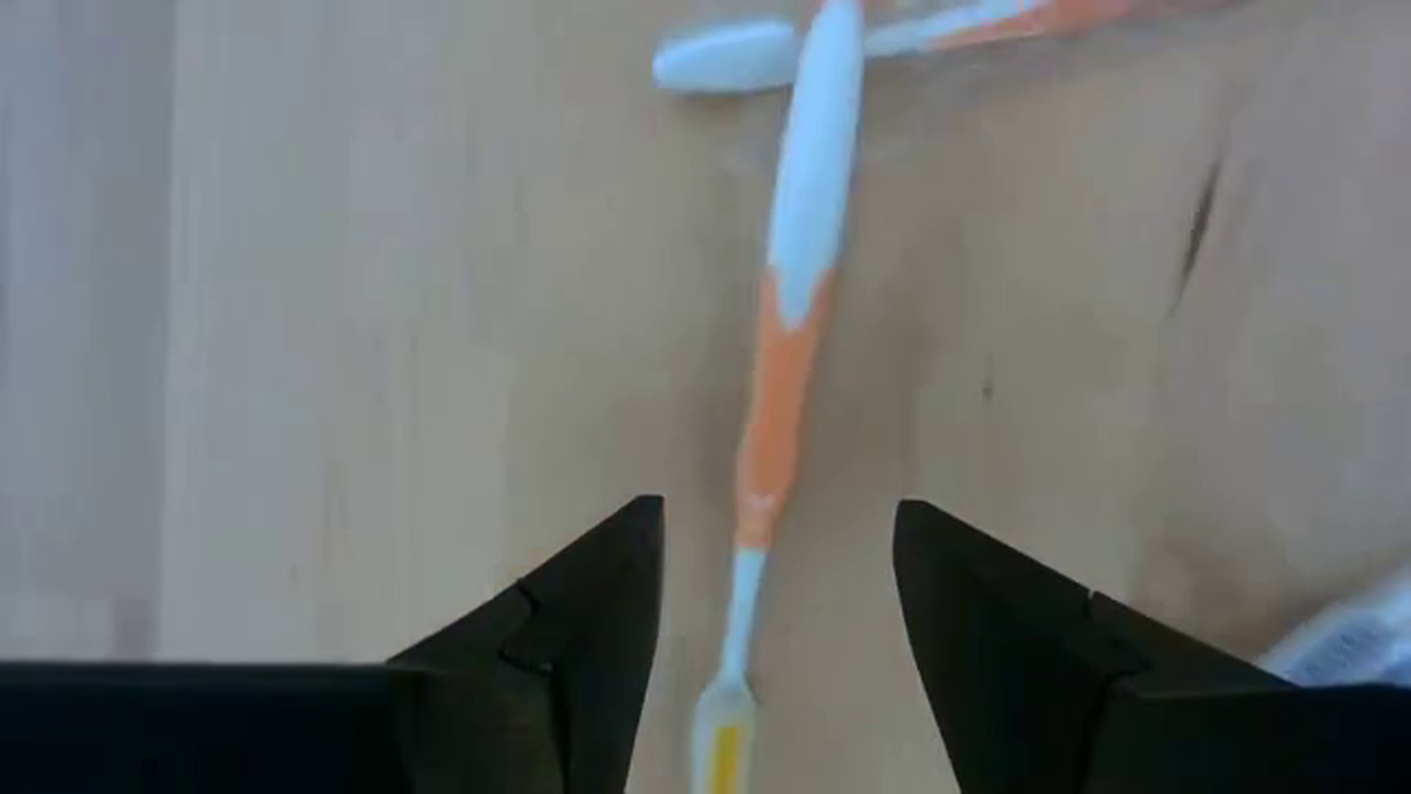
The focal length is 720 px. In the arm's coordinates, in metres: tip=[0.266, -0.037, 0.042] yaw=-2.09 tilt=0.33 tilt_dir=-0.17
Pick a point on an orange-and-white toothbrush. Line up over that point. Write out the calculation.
Orange-and-white toothbrush: at (785, 331)
Spot straight below the gripper: (785, 478)
Offset right in the image ≈ 0.001 m
Offset up in the image ≈ 0.033 m
Image right, in the arm's axes = (cos(yaw), sin(yaw)) = (cos(-2.09), sin(-2.09)) = (-0.496, -0.868)
Image up, in the arm's axes = (-sin(yaw), cos(yaw)) = (0.868, -0.496)
Move = offset right × image right + offset up × image up = 0.001 × (-0.496, -0.868) + 0.033 × (0.868, -0.496) = (0.028, -0.017) m
Target = tip + move = (0.266, -0.037) + (0.028, -0.017) = (0.294, -0.054) m
Length of the move = √(0.028² + (-0.017)²) = 0.033 m
Lined up already (within 0.02 m)? 0.033 ≥ 0.02, so no
